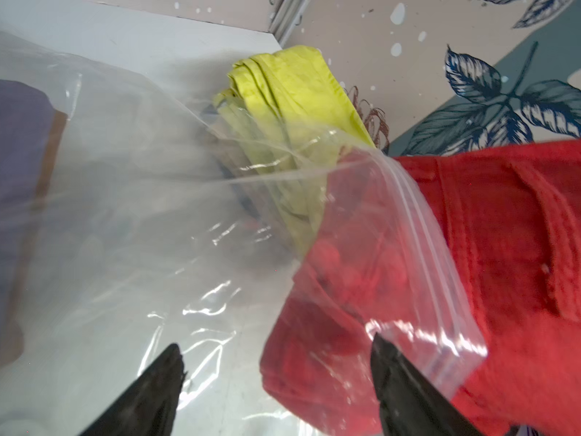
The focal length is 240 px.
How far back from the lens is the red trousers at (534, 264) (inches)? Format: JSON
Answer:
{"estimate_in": 6.3}
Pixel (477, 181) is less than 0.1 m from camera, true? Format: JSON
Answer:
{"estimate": false}
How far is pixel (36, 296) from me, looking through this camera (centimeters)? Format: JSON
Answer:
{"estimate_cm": 20.8}
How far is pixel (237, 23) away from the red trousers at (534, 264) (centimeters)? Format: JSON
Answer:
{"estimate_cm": 71.7}
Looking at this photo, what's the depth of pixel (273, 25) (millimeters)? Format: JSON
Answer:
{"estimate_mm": 672}
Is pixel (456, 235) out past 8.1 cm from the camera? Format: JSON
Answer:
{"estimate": true}
